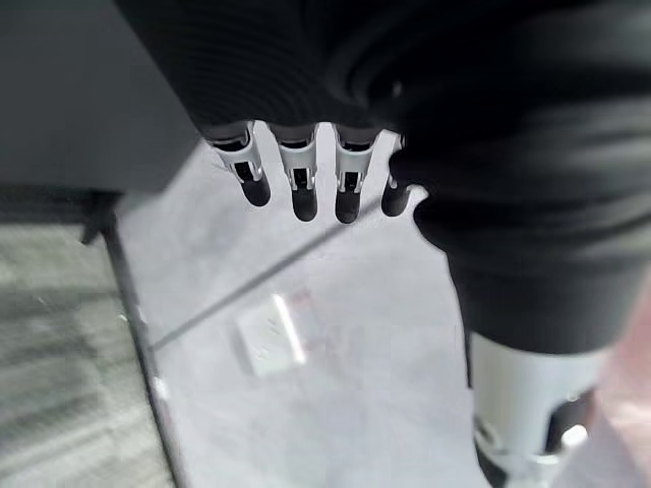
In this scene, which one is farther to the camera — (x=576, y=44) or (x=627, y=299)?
(x=627, y=299)

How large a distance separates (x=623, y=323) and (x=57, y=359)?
0.697m

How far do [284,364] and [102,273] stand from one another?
45.7cm

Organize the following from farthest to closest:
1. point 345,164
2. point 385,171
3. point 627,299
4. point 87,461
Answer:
point 87,461
point 385,171
point 345,164
point 627,299

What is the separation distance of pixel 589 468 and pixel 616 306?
245mm

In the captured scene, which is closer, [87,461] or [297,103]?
[297,103]

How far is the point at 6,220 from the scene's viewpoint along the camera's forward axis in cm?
54.1

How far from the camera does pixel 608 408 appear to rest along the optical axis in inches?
7.70

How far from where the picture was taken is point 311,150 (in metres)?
0.151

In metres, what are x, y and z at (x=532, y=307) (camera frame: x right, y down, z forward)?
(0.042, 0.010, 0.068)

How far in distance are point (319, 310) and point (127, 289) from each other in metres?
0.464

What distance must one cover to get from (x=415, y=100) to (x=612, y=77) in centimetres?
2.8

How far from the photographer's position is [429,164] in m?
0.064

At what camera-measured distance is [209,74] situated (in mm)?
77

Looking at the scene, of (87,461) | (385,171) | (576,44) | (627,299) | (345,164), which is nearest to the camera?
(576,44)

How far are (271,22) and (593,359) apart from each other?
9.9 centimetres

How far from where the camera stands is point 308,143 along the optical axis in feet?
0.476

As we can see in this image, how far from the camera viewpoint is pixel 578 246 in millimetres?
58

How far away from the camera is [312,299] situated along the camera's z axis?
360mm

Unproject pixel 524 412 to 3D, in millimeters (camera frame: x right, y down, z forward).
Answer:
(50, 40, 84)

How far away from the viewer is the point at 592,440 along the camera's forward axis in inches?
8.82

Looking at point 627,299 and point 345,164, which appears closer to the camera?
point 627,299

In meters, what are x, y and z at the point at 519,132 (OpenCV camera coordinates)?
(0.030, -0.021, 0.051)
